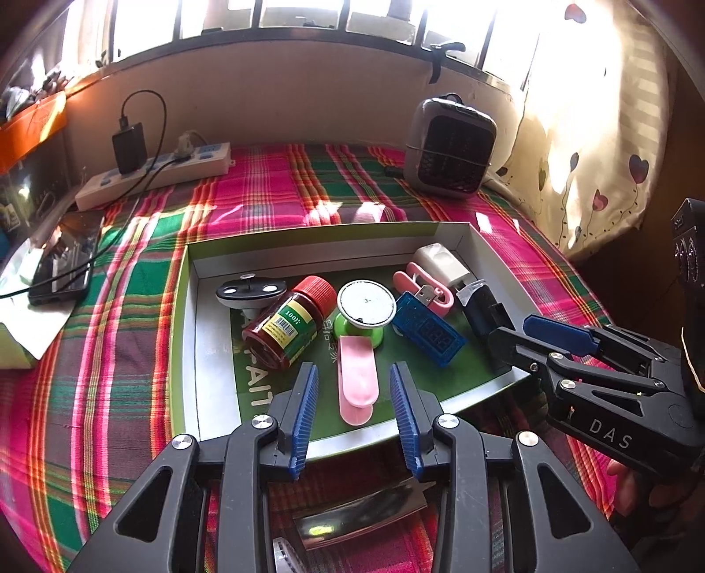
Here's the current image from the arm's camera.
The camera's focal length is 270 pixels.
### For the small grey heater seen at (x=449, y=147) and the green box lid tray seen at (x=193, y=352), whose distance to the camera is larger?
Looks like the small grey heater.

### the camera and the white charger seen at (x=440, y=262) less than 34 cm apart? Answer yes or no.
yes

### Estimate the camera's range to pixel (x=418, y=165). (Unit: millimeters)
Close to 310 mm.

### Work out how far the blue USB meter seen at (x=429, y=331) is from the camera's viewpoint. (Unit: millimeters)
The camera is 167 mm from the blue USB meter seen at (x=429, y=331).

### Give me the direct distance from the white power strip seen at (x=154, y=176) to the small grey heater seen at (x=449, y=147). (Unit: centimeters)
About 37.2 cm, straight-line.

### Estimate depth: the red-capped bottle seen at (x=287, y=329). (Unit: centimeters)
The depth is 13.6 cm.

